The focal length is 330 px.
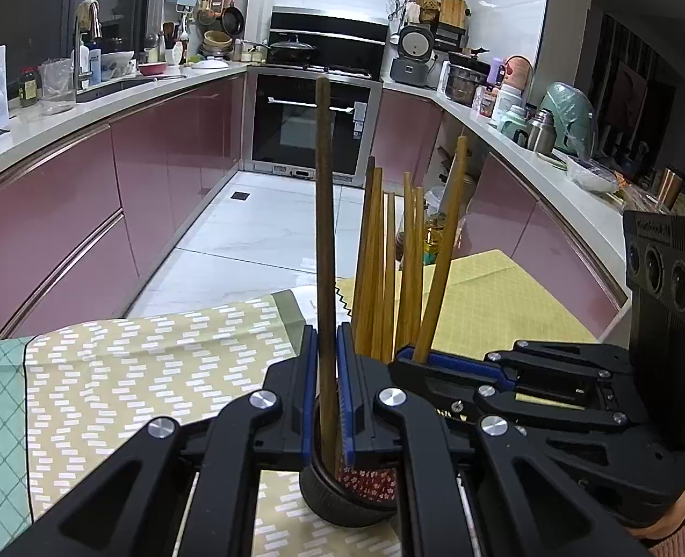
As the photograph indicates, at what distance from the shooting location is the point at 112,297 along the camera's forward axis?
3.195 feet

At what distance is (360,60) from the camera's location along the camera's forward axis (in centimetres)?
206.0

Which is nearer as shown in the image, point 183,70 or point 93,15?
point 93,15

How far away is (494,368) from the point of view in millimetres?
139

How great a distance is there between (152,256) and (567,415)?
1467mm

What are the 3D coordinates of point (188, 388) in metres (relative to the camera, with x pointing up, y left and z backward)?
(-0.099, 0.132, -0.255)

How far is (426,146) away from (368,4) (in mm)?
1268

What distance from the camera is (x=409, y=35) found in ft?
6.136

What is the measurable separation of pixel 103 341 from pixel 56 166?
684 mm

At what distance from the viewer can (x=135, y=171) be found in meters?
0.972

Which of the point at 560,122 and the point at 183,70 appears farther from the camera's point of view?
the point at 183,70

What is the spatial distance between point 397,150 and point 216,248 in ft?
4.413

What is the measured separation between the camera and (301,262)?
1587mm

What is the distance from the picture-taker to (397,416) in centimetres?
7.7

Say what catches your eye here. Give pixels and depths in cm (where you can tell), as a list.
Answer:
- patterned cloth (134, 365): 24.7 cm
- oven (311, 128)
- round dark holder (348, 499): 13.2 cm
- dark brown chopstick (324, 236): 11.9 cm

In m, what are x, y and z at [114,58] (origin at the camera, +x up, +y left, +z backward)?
(1.073, 1.135, -1.079)

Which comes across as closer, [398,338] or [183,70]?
[398,338]

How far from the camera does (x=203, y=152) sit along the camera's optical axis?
1558 millimetres
